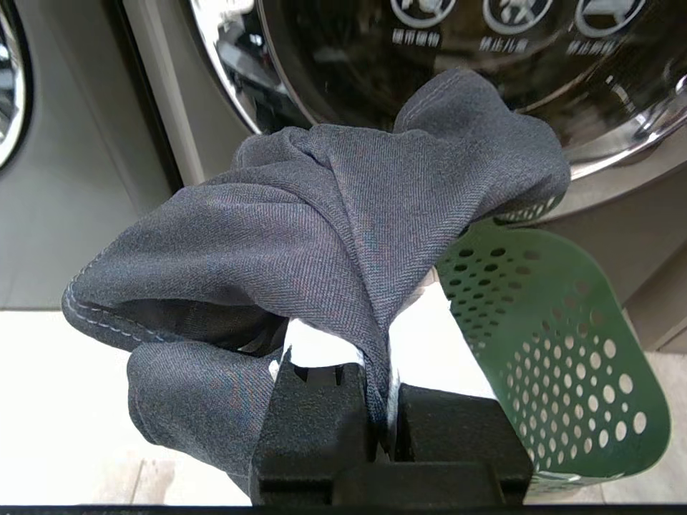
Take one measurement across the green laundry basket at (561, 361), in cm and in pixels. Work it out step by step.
Actual span ≈ 27.7 cm
Opposite edges: (502, 228), (613, 478)
Apparent span = √((613 - 502)² + (478 - 228)²) = 274 px
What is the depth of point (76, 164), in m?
0.558
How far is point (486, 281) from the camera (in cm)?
61.4
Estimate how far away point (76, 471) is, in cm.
66.9
